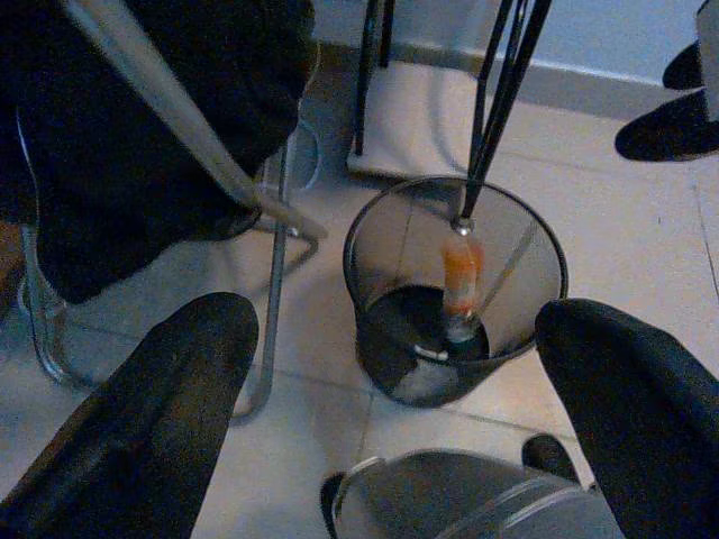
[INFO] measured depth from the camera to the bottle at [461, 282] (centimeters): 66
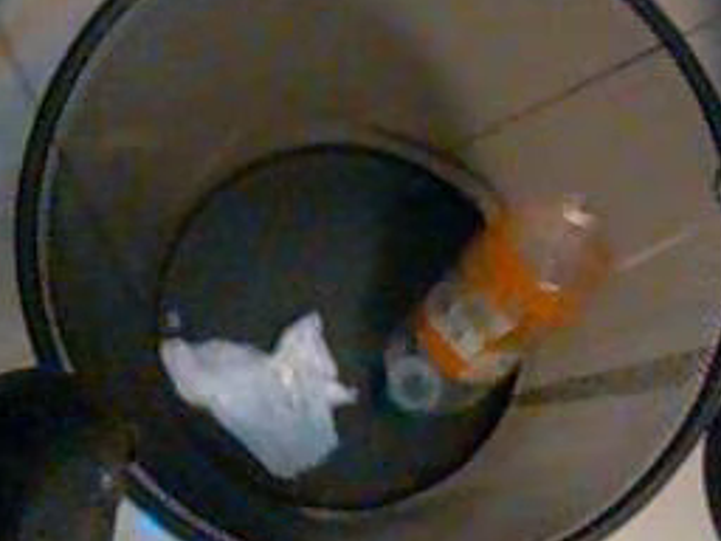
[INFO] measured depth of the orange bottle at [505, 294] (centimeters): 53
